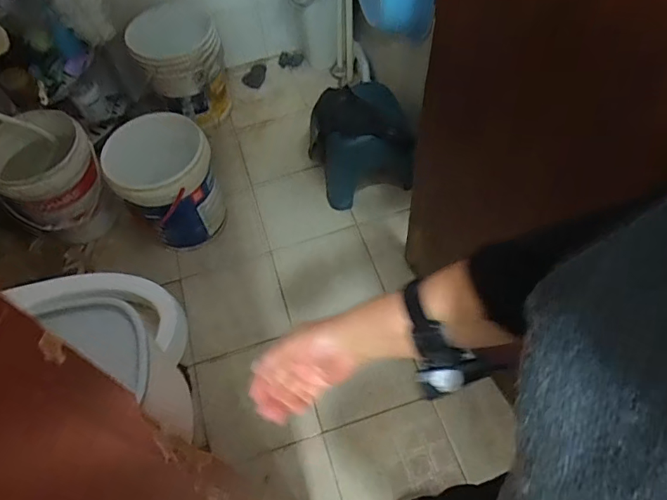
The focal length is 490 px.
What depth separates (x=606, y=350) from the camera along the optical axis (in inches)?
8.18

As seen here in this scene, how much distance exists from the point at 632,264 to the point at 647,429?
65 mm

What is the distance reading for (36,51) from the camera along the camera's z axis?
1747 mm

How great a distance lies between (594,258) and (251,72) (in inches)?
87.56

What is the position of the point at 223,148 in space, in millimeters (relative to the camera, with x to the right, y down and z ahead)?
(-415, -382, 1825)

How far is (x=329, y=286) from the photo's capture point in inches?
61.31

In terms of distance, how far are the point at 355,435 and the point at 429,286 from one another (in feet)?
3.033

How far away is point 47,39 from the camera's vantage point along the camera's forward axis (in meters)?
1.728

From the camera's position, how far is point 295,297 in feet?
5.075

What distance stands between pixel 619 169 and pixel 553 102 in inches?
11.07

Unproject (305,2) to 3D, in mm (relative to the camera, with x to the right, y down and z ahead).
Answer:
(-113, -994, 1947)

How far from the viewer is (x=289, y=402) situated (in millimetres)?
534

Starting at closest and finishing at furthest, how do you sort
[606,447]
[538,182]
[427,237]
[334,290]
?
1. [606,447]
2. [538,182]
3. [427,237]
4. [334,290]

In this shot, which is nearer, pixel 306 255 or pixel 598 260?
pixel 598 260

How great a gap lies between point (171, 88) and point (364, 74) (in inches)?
31.57

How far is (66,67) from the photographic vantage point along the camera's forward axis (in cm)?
181.3

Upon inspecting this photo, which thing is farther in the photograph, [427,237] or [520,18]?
[427,237]

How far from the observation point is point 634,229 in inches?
7.99

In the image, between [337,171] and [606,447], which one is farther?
[337,171]

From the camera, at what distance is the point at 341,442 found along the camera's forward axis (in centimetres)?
125.4

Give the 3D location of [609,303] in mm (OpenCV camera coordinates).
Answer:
(118, 23, 207)

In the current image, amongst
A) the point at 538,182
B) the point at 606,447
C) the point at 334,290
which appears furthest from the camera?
the point at 334,290

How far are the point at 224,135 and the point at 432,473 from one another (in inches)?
54.50
